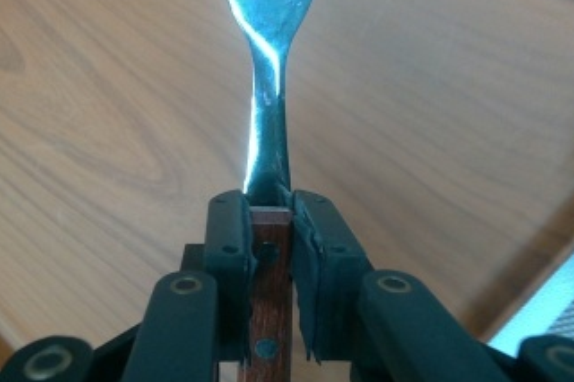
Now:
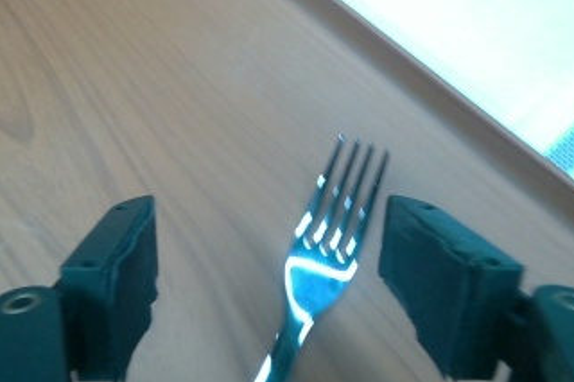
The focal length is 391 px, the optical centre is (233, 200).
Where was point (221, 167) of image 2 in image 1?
[199, 37]
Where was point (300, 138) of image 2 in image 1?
out of view
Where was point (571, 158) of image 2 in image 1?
out of view
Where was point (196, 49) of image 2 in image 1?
out of view
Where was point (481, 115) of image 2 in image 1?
out of view
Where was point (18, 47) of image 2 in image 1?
out of view
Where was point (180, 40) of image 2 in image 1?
out of view
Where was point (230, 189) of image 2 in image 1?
[213, 55]
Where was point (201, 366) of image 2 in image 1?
hidden
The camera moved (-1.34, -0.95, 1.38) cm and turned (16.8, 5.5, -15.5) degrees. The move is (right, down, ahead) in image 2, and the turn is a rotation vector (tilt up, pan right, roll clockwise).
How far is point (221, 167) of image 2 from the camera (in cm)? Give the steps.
Same point in image 1: (199, 37)
Lens distortion: small
Corrected for the turn = (199, 37) rotated by (-16.8, -5.5, 15.5) degrees = (192, 150)
Parallax in x = 192 − 221 = -29 px
Pixels from centre = 192 − 233 = -41 px
Depth = (focal length × move right − pixels from centre × move ahead) ÷ parallax = (391 × (-1.34) − (-41) × 1.38) ÷ (-29) = (-523.94 − (-56.58)) ÷ (-29) = -467.36 ÷ (-29) = 16.1 cm
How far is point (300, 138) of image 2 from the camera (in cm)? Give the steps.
Same point in image 1: out of view, so can't triangulate
Depth by eye ≈ 16.6 cm
